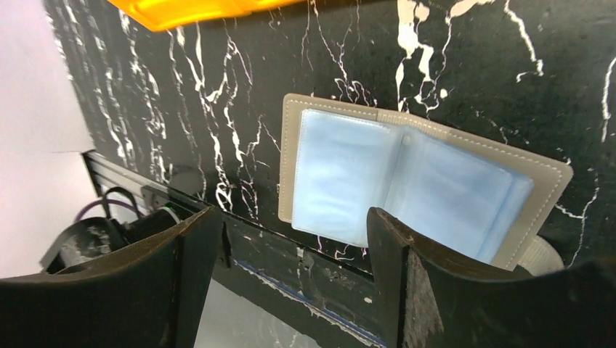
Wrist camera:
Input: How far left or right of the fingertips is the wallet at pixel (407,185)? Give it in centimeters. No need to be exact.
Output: Right: 7 centimeters.
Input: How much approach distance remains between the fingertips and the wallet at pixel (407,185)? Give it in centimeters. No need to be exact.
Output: Approx. 4 centimeters.
